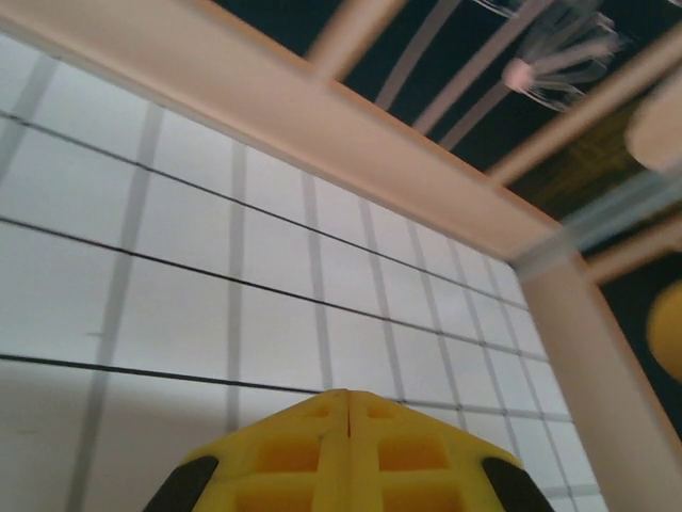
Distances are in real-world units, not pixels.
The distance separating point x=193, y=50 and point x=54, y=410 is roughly 37.4cm.
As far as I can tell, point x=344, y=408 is 8.1cm from the camera.
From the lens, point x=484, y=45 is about 49.3cm away.
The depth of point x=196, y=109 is 49.7cm.
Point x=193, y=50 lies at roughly 45.5cm from the camera.
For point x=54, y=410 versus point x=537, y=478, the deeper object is point x=537, y=478.
